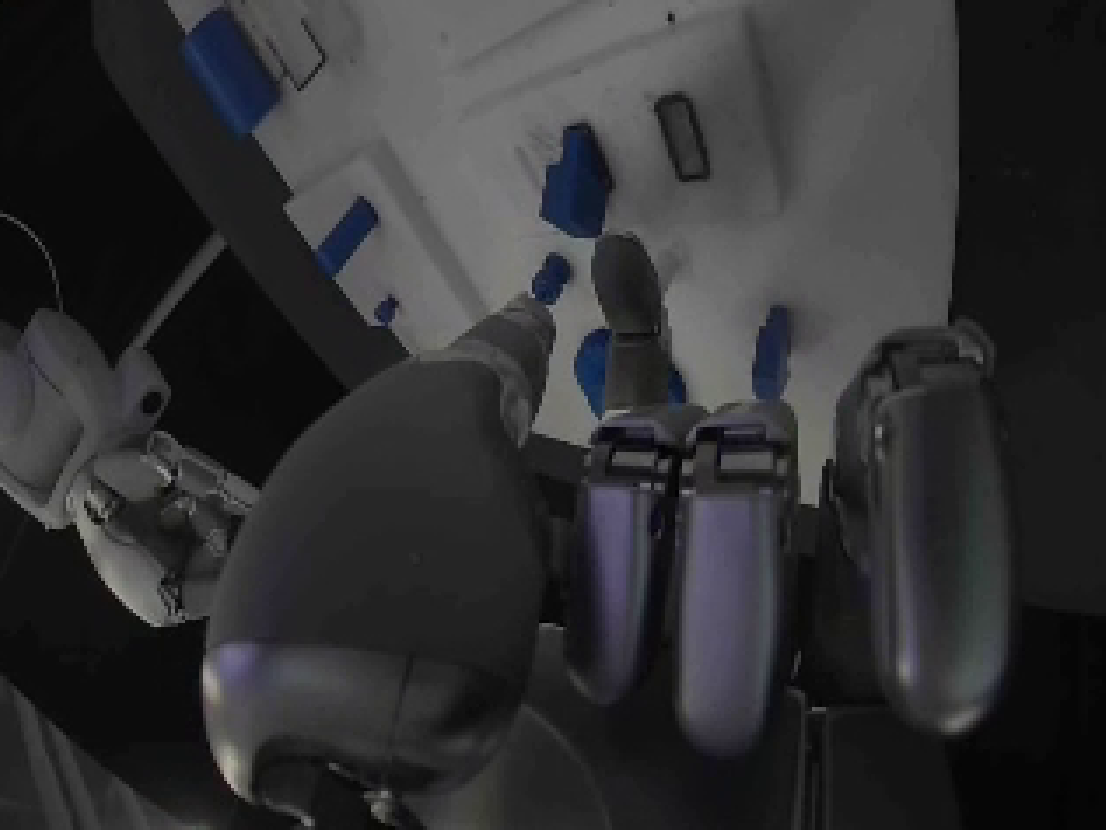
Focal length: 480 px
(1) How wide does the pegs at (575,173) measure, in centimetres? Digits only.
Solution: 2.1
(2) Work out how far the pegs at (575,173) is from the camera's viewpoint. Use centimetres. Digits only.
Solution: 14.3
